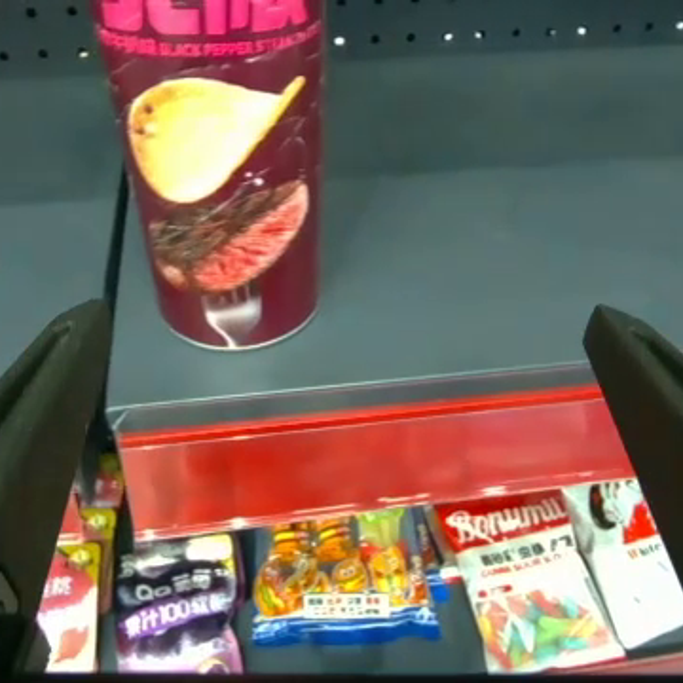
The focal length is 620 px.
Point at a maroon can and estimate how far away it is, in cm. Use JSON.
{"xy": [215, 59], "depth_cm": 16.1}
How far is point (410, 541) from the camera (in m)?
0.590
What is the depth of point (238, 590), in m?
0.569
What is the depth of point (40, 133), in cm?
35.1
